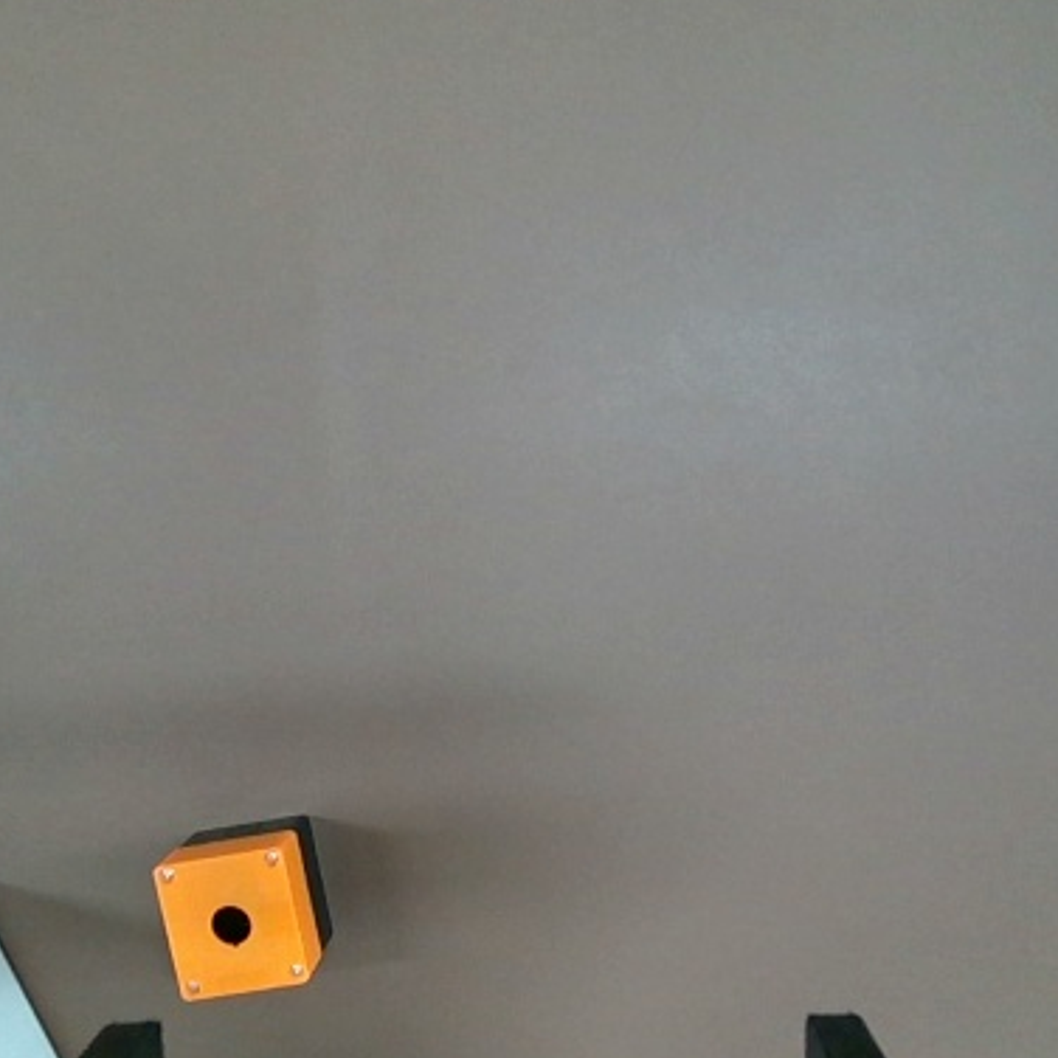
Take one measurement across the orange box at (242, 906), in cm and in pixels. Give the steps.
Real span ≈ 8.9 cm
Edges: (227, 829), (259, 989)
Span in pixels = √((259 - 227)² + (989 - 829)²) = 163 px
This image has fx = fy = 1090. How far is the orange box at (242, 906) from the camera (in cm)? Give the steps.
Distance from the camera = focal length × real span / span in pixels = 1090 × 8.9 / 163 = 59.5 cm
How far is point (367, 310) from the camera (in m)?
0.60
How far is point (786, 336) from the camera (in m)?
0.60
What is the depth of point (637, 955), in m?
0.65
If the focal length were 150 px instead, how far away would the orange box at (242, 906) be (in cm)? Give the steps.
Distance from the camera = focal length × real span / span in pixels = 150 × 8.9 / 163 = 8.2 cm
